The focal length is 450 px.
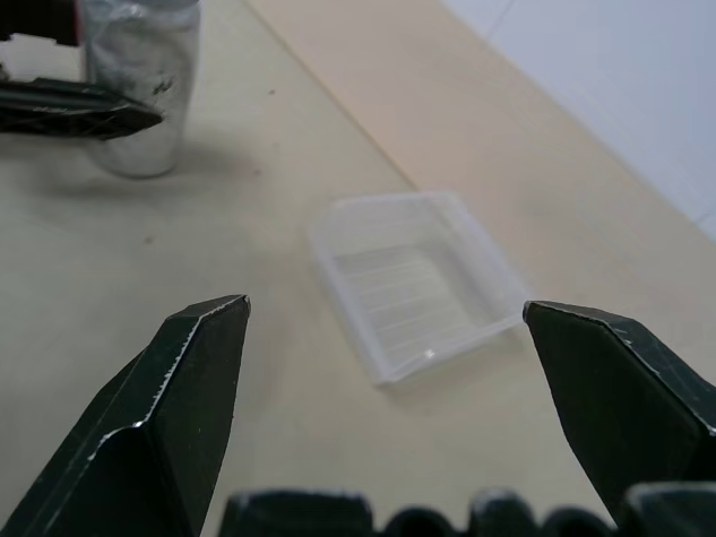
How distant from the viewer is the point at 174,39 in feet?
0.68

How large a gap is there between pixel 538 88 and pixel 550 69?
0.03m

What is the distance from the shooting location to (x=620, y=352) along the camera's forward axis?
71mm

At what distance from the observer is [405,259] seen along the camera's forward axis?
11.55 inches

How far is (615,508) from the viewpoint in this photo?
73 millimetres

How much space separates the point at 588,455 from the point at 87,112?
239mm

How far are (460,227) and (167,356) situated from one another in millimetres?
293

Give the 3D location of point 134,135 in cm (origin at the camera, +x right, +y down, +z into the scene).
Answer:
(-12.1, -7.2, 23.8)

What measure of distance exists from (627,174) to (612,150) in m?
0.04

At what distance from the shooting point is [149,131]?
0.788 ft

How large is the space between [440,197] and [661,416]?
0.30m

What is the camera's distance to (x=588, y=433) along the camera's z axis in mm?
80

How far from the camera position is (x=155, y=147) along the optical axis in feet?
0.81

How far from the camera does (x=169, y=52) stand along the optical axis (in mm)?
211

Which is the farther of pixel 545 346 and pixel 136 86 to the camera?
pixel 136 86

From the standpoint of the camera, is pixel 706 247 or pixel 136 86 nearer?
pixel 136 86

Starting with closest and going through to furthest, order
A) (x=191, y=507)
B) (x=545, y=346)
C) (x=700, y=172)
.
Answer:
(x=191, y=507), (x=545, y=346), (x=700, y=172)

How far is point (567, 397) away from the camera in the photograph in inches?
3.45

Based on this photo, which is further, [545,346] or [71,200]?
[71,200]

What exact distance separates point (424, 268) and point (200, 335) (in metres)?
0.23

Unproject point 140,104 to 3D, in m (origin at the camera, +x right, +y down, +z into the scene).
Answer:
(-0.111, -0.084, 0.224)

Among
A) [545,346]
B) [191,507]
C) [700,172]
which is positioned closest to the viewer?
[191,507]

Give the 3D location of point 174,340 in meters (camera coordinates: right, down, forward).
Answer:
(-0.029, 0.011, 0.070)
